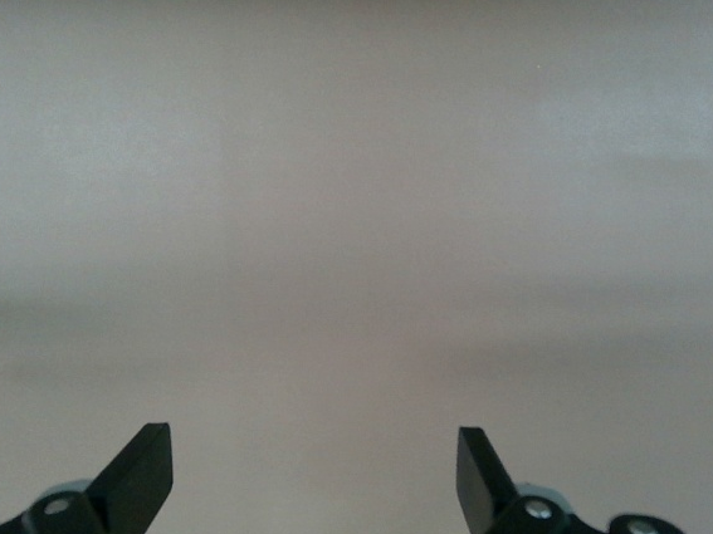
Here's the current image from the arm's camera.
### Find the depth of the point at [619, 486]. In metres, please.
0.608 metres

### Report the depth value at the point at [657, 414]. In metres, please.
0.594 metres

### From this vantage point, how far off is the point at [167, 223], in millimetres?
556 millimetres

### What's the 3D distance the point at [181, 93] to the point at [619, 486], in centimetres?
70.5 centimetres

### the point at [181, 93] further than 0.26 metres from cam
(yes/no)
yes

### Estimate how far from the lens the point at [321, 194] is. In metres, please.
0.552 metres

